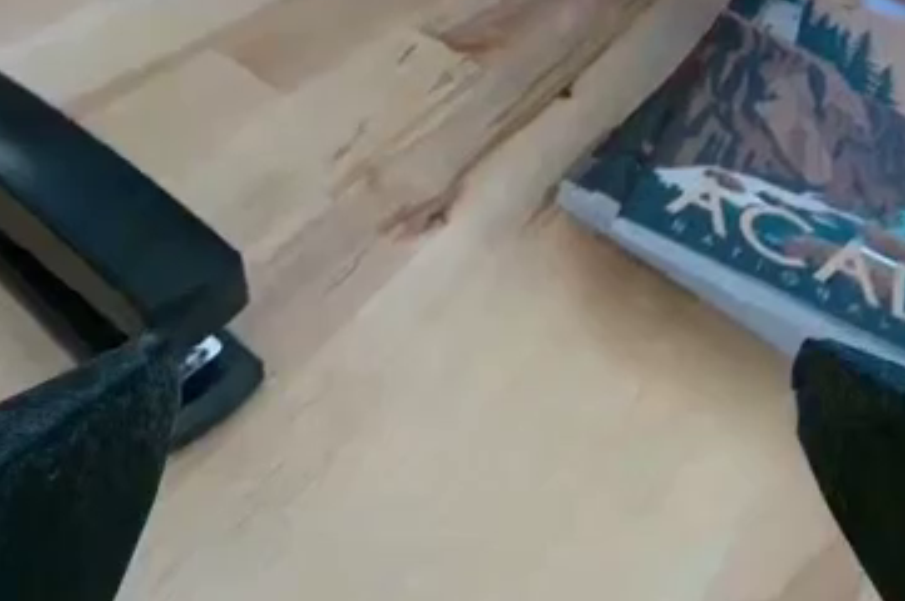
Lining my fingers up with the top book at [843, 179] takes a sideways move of 16.1 centimetres right.
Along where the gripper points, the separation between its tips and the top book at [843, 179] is 19.4 centimetres.
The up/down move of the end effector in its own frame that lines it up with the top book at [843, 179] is 3.0 centimetres down.
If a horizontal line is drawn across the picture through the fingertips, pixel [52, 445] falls below it.
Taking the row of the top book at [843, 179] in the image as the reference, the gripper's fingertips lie below it.
